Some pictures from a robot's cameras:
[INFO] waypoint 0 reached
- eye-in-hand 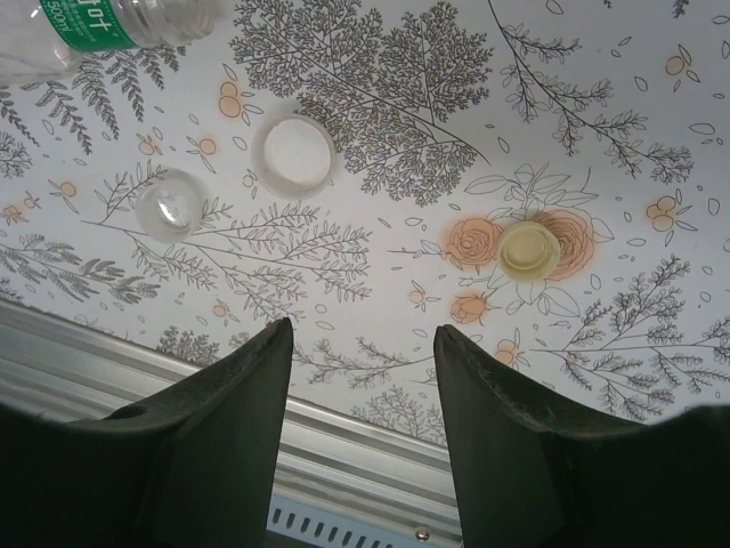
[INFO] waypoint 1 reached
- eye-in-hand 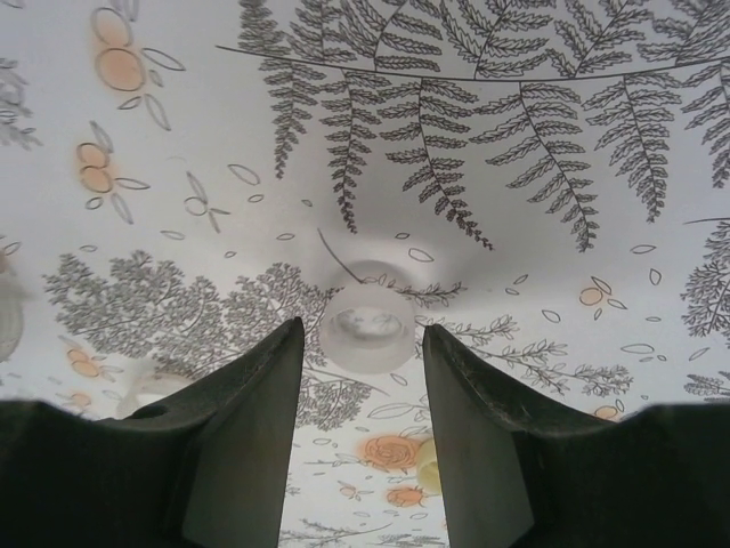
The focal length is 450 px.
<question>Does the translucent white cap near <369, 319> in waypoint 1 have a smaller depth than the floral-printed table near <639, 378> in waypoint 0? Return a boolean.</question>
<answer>True</answer>
